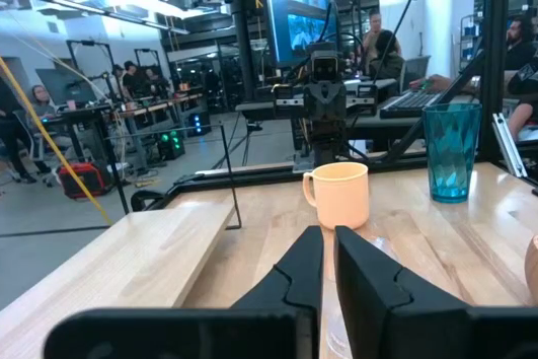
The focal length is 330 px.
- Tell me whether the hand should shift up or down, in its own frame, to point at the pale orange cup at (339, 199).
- The gripper should go down.
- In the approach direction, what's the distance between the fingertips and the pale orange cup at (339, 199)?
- Looks like 13.7 inches.
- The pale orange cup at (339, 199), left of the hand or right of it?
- right
